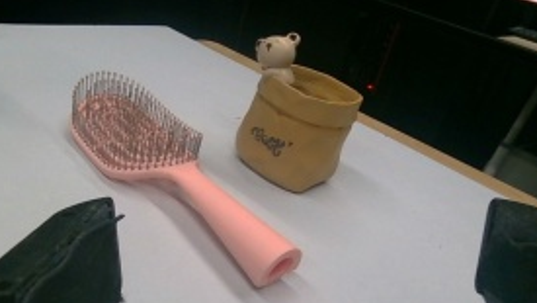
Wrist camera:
(1) Camera stays still; the pink hairbrush moves. Right or left to be horizontally centred? Format: JSON
Solution: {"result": "right"}
(2) Is the tan pot at <299, 116> too wide to be grasped by fingers that can open only to 3cm? Format: JSON
Solution: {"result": true}
(3) Looking at the picture, would you say the pink hairbrush is left or right of the tan pot at <299, 116>? Format: JSON
Solution: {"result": "left"}
